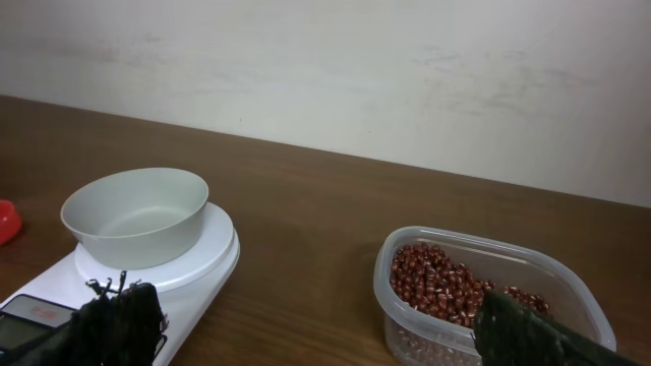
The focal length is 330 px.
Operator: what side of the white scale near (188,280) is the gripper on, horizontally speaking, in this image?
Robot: Right.
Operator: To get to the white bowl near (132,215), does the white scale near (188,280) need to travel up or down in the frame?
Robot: Up.
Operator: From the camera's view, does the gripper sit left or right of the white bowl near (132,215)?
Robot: Right.
